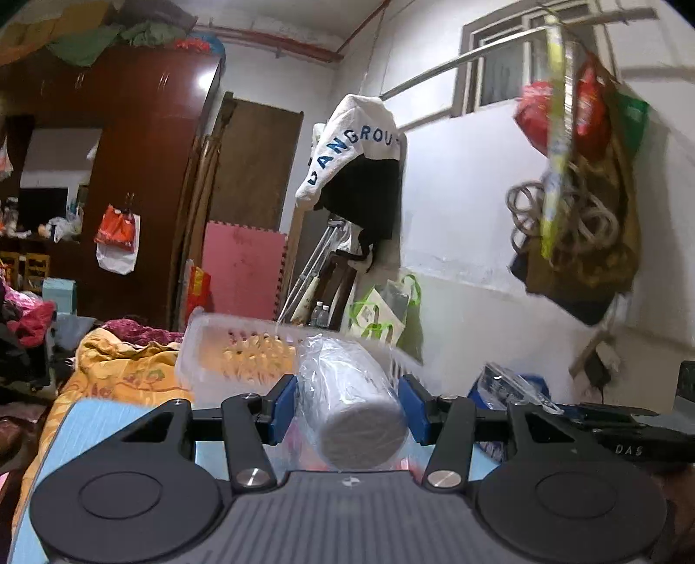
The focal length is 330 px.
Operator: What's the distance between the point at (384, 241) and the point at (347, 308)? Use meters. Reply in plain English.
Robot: 0.41 m
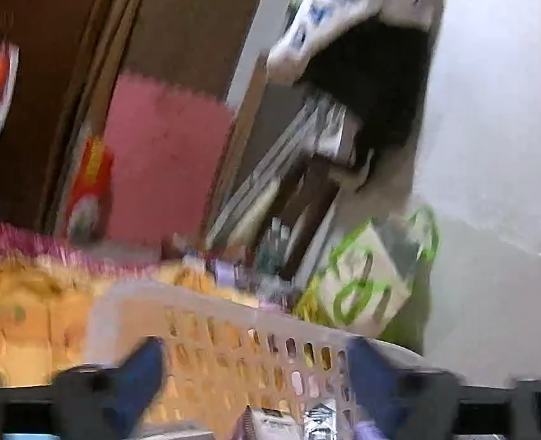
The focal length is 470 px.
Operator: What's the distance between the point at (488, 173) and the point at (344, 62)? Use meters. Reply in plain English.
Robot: 0.49 m
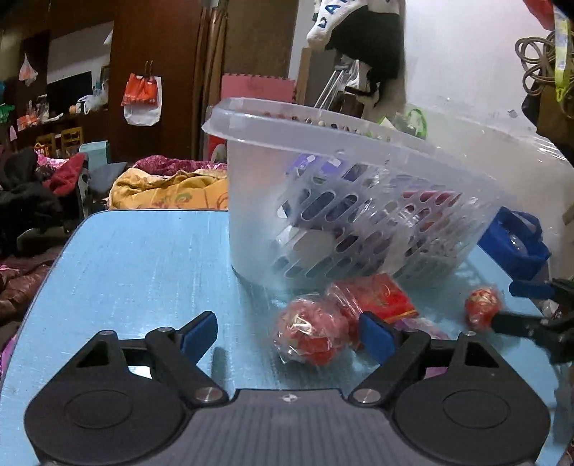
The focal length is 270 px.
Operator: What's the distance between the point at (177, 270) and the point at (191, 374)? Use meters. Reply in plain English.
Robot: 0.16 m
